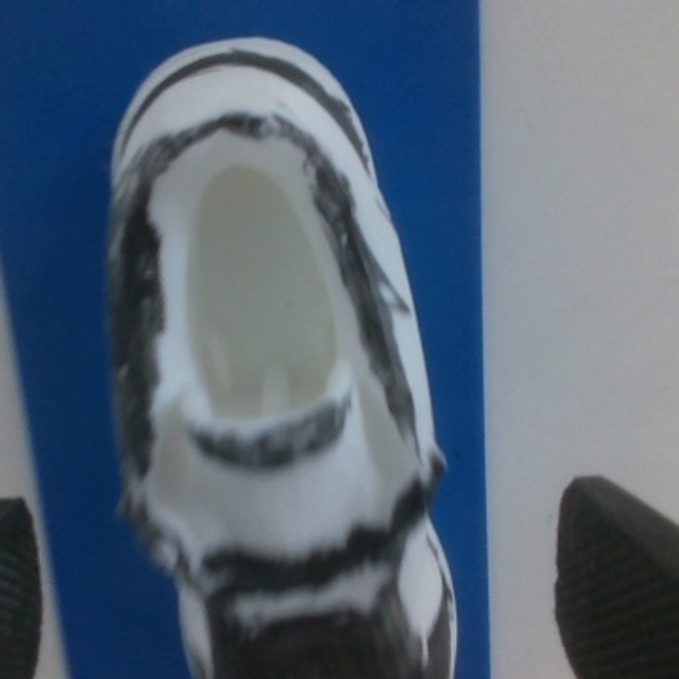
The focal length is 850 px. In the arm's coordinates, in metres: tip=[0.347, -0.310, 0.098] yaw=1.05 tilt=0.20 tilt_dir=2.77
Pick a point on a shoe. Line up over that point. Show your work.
Shoe: at (281, 461)
Going straight down, the gripper lands at: (303, 558)
Error right in the picture: about -0.003 m
Error up in the picture: about 0.013 m
Picture right, in the arm's axes = (cos(yaw), sin(yaw)) = (cos(1.05), sin(1.05)) = (0.498, 0.867)
Picture up, in the arm's axes = (-sin(yaw), cos(yaw)) = (-0.867, 0.498)
Move = error right * picture right + error up * picture up = -0.003 * (0.498, 0.867) + 0.013 * (-0.867, 0.498) = (-0.013, 0.004) m
Goal = tip + move = (0.347, -0.310) + (-0.013, 0.004) = (0.334, -0.306) m
Distance to move = sqrt((-0.013)^2 + 0.004^2) = 0.014 m
Lined up before moving (within 0.02 m)? 0.014 < 0.02, so yes
